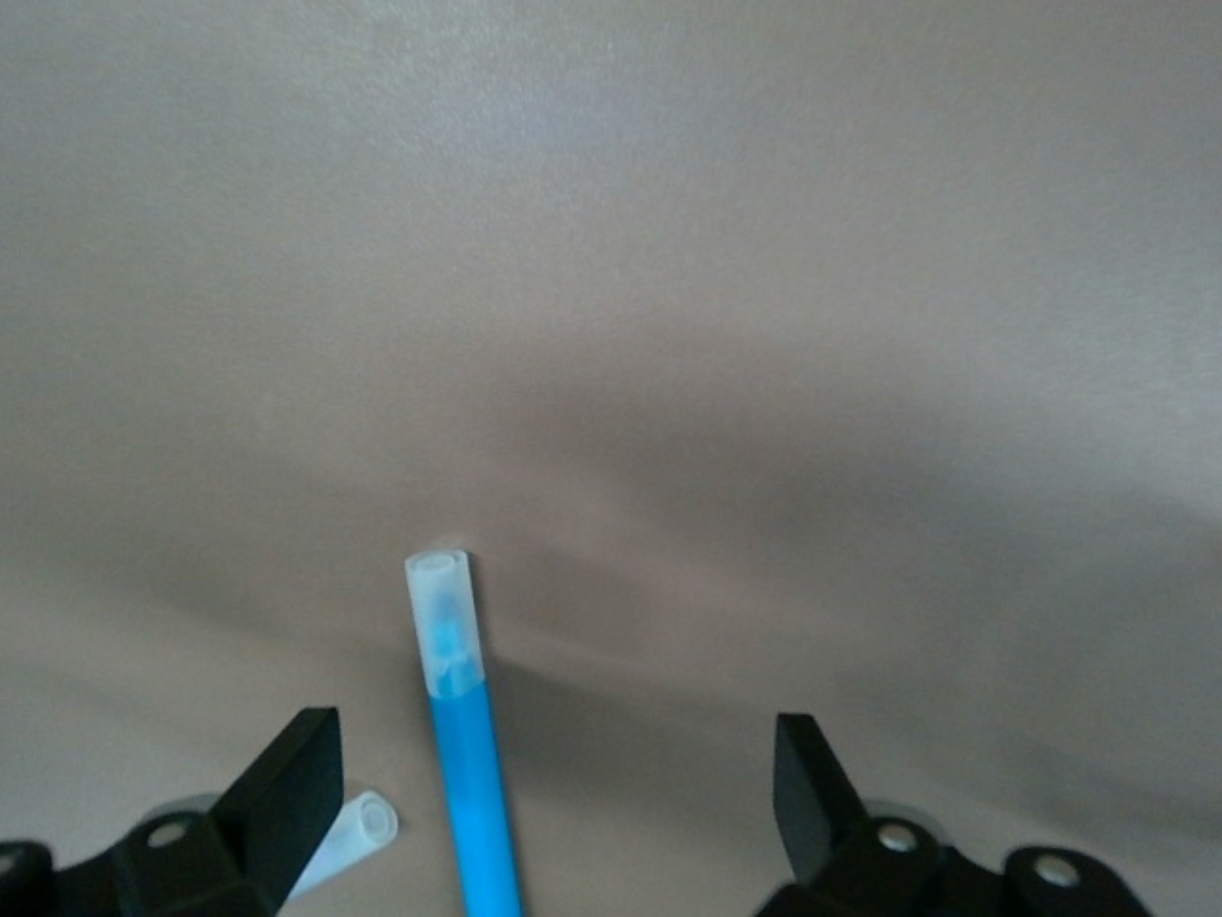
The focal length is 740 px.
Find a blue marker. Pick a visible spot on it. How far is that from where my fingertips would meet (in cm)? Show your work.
Where the fingertips would meet: pixel (566, 730), depth: about 16.4 cm
Blue marker: pixel (459, 738), depth: about 19.4 cm
Ahead = object depth - fingertip depth = 19.4 - 16.4 = 3.0 cm
Right of the fingertips: about -3.0 cm
Down from the fingertips: about 1.3 cm
Distance = sqrt(ahead^2 + right^2 + down^2) = sqrt(3.0^2 + (-3.0)^2 + 1.3^2) = 4.4 cm
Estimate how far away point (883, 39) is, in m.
0.151
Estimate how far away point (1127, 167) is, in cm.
15.5
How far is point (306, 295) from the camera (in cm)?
17.3
